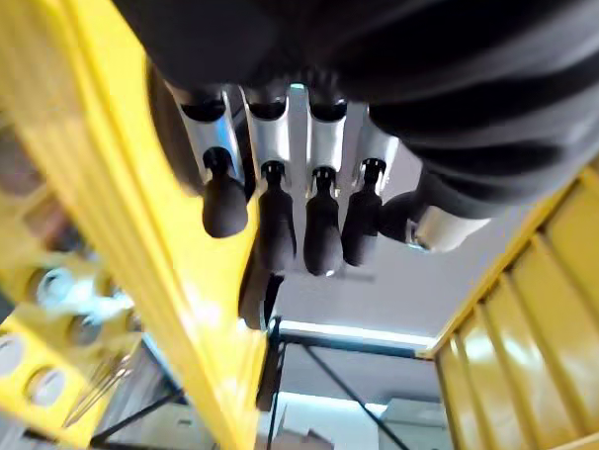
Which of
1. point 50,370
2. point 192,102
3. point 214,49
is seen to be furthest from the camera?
point 50,370

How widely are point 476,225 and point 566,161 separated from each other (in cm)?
3.1

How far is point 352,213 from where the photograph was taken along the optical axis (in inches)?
4.82

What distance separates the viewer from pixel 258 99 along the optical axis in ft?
0.359

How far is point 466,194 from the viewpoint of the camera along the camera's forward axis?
7.8cm

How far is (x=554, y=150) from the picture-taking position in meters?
0.060

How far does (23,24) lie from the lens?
126 millimetres

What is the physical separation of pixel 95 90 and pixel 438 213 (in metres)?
0.148

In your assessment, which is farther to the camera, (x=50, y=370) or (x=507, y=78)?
(x=50, y=370)

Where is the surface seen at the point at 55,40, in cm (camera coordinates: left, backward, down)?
(9.5, -12.6, -7.2)

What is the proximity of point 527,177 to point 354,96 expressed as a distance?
0.133 feet

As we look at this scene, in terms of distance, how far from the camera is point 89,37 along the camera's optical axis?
126 mm

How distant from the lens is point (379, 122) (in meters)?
0.072

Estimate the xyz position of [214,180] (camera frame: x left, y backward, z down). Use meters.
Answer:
(0.033, -0.122, -0.017)

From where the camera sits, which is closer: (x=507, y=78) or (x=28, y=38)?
(x=507, y=78)

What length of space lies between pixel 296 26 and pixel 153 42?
4.1 cm

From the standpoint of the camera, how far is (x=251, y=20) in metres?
0.063

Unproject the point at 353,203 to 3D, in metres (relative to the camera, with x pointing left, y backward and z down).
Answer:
(-0.022, -0.124, -0.009)

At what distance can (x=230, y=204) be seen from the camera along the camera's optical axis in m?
0.121

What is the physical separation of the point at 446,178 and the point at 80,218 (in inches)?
8.78

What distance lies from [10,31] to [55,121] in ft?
0.127

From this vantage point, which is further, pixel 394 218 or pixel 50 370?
pixel 50 370

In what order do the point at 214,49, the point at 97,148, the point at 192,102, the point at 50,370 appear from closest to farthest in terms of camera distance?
1. the point at 214,49
2. the point at 192,102
3. the point at 97,148
4. the point at 50,370
